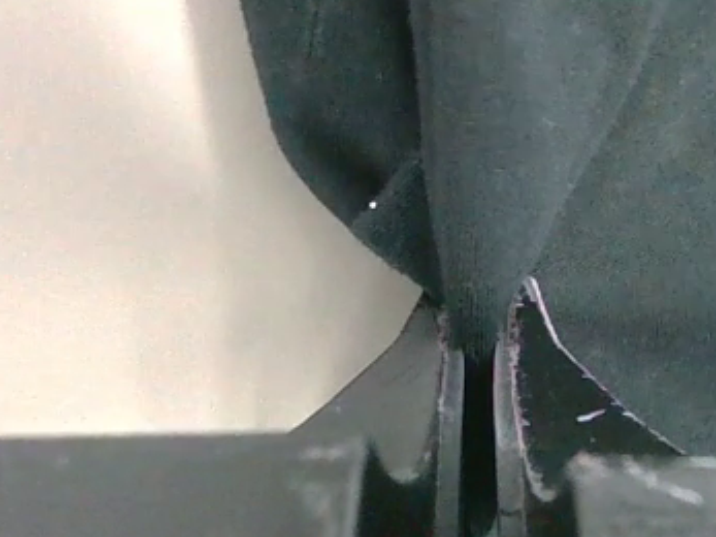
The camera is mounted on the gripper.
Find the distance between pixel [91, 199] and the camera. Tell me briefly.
The photo places pixel [91, 199] at a depth of 14.1cm.
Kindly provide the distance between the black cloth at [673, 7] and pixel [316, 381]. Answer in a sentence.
The 3D distance between the black cloth at [673, 7] and pixel [316, 381] comes to 9.8cm.
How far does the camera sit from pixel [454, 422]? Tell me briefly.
Pixel [454, 422] is at a depth of 8.6cm.
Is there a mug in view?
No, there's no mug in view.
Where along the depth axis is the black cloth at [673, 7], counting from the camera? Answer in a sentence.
Looking through the camera, the black cloth at [673, 7] is about 14.3cm away.
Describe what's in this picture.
Dark fabric is bunched up between two dark gripper jaws, with a plain pale surface on the left.
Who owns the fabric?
I can't tell who owns it from the photo.
